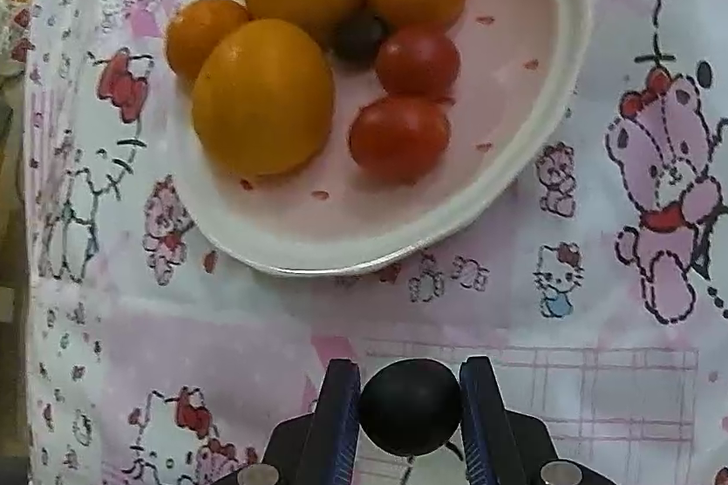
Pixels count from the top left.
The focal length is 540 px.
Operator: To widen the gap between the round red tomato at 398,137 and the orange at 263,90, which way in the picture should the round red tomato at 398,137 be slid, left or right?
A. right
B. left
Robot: A
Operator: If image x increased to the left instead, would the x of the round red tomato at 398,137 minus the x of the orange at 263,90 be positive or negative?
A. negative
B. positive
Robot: A
